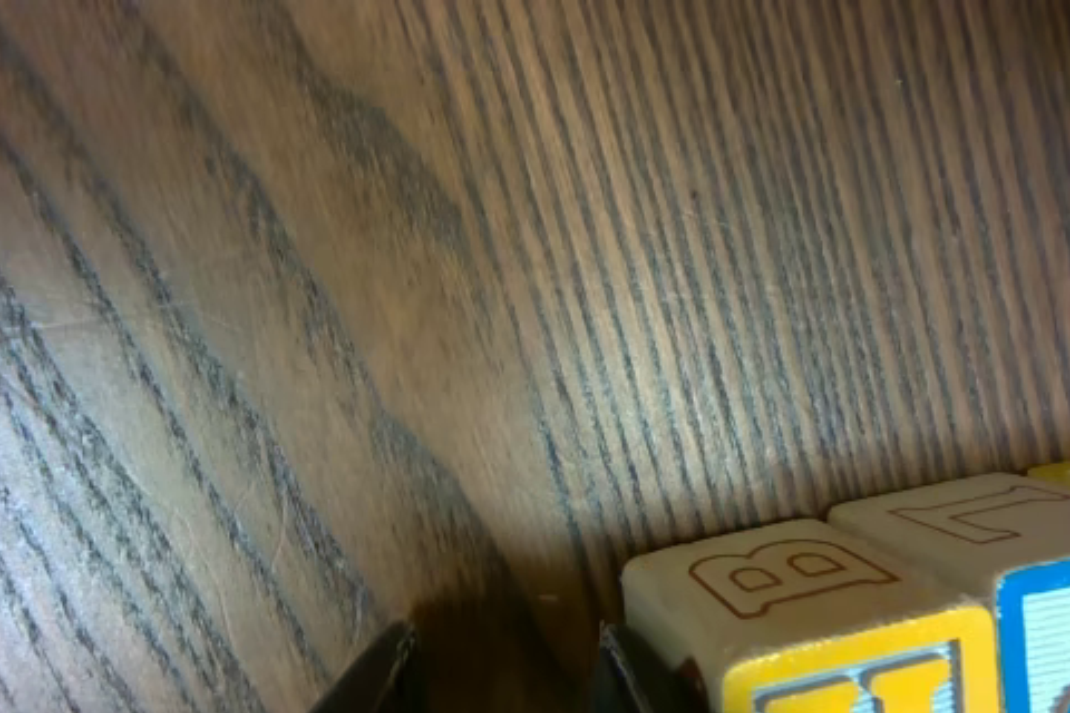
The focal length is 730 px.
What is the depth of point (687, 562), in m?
0.093
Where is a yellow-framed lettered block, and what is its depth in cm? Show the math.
Pixel: (834, 647)
Opposite edges: (671, 664), (994, 659)
Size in pixels = √((994 − 671)² + (664 − 659)²) = 323 px
True size ≈ 3.3 cm
Distance = focal length × true size ÷ size in pixels = 730 × 3.3 ÷ 323 = 7.5 cm
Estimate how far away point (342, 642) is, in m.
0.097
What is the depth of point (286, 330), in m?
0.093
